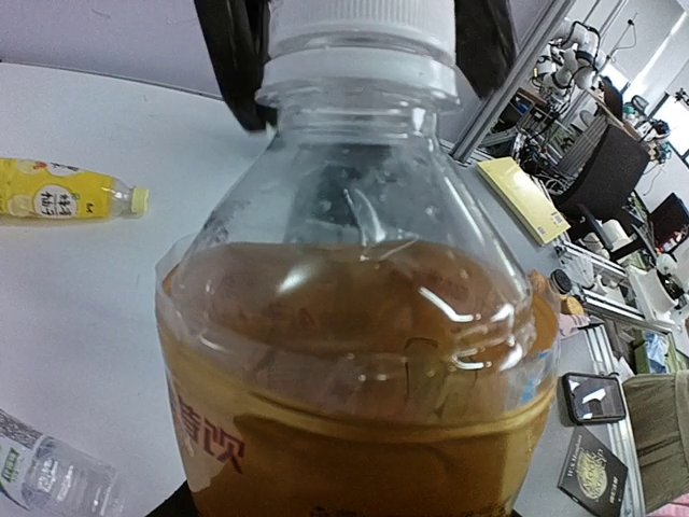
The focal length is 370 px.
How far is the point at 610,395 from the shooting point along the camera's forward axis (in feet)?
1.466

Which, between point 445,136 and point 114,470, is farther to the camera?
point 445,136

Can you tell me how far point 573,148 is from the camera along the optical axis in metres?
2.467

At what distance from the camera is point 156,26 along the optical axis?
50.9 cm

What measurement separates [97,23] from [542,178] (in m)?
2.695

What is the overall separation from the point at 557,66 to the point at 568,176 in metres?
0.987

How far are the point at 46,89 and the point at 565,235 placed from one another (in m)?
1.075

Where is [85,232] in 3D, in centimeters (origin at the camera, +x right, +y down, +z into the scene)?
(-28.6, -2.3, 35.6)

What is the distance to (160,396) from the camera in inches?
11.42

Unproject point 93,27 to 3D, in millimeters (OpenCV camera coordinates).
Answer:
(-448, -418, 489)

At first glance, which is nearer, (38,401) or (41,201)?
(38,401)

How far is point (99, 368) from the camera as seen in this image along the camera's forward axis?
0.923 feet

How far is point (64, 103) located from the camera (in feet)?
1.512

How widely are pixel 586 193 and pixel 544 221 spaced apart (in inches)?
39.15

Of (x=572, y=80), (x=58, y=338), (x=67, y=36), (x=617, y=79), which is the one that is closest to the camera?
(x=58, y=338)

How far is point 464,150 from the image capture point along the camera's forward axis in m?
0.696

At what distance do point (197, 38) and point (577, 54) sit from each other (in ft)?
6.044

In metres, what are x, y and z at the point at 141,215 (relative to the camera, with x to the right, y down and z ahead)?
(-0.229, -0.043, 0.395)

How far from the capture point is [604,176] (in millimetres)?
1319

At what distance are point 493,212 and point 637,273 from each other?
43.2cm

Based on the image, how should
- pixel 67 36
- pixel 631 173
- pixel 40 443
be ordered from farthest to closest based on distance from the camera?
pixel 631 173 → pixel 67 36 → pixel 40 443

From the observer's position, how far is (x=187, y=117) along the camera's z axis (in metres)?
0.533

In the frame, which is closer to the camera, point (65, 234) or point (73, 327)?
point (73, 327)
